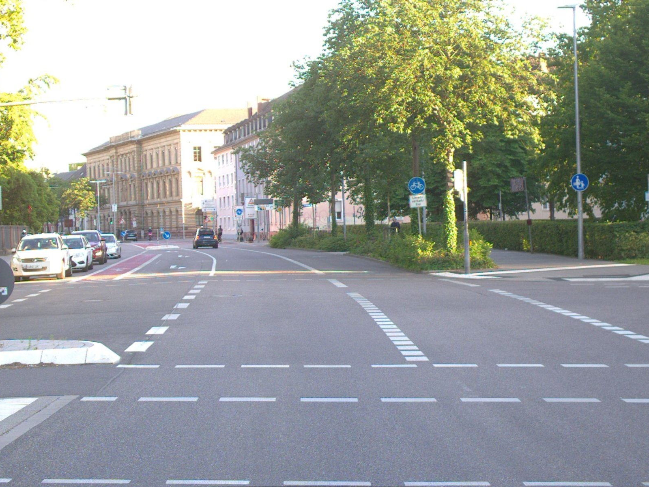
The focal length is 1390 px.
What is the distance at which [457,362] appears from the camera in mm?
15649

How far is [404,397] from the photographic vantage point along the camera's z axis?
12.6 meters

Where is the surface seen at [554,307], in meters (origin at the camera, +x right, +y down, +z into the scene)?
(4.10, 1.14, 24.88)

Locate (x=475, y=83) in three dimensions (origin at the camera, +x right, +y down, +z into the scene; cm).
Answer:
(467, -491, 4319)

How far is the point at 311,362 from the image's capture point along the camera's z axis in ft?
51.6

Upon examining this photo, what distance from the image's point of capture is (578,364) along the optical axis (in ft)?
51.1

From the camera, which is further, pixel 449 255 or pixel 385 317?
pixel 449 255

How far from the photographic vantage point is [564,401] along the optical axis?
40.4 feet

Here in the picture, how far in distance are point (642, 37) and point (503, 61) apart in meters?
9.18

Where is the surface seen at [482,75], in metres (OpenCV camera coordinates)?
(4.78, -5.06, 42.27)

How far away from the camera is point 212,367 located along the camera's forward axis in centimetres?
1514

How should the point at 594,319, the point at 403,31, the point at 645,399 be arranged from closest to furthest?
the point at 645,399
the point at 594,319
the point at 403,31

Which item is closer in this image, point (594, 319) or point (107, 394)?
point (107, 394)

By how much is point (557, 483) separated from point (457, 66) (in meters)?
36.5

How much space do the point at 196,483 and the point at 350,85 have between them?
3646 centimetres

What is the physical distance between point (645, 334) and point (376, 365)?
551cm

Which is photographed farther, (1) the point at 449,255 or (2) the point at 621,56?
(2) the point at 621,56

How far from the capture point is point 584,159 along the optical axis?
4733 cm

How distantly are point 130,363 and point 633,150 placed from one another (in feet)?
114

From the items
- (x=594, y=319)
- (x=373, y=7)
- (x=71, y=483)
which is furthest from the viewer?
(x=373, y=7)

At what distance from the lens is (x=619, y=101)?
4600cm

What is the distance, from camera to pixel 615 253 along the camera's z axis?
46438 mm

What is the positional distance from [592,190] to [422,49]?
27.1ft
